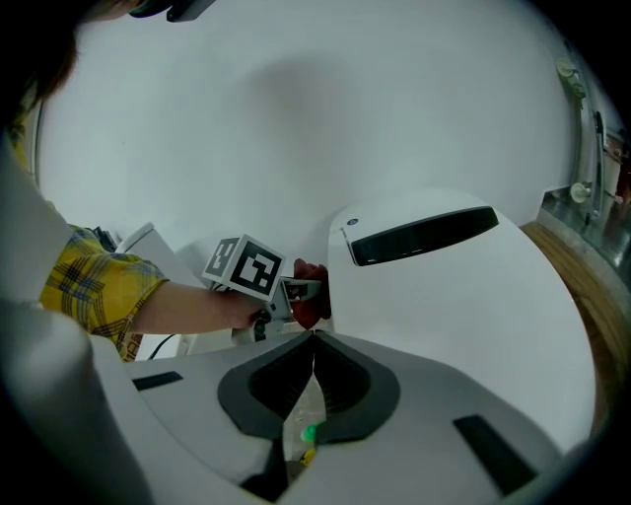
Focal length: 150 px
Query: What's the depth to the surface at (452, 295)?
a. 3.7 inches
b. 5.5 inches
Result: b
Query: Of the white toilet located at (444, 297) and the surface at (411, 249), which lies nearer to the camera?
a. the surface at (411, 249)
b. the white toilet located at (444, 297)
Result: b
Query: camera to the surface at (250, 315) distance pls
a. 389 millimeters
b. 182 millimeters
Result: b
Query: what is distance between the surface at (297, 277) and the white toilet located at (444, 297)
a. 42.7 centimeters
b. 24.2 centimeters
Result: b
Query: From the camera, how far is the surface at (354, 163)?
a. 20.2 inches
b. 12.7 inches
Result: b
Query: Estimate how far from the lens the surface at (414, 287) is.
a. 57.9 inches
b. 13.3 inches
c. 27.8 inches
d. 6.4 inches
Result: d
